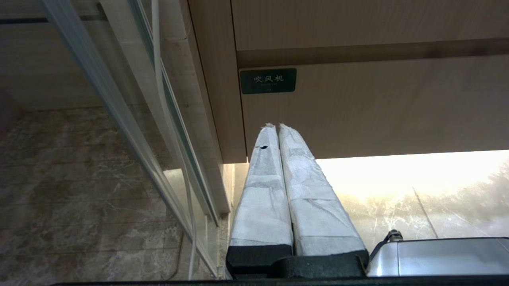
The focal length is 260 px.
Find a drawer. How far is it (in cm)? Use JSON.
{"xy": [412, 106], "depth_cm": 52.4}
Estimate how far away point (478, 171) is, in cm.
84.0
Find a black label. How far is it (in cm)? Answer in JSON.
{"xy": [260, 80], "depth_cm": 46.2}
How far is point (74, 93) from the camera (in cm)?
105.4
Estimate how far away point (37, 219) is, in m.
0.763
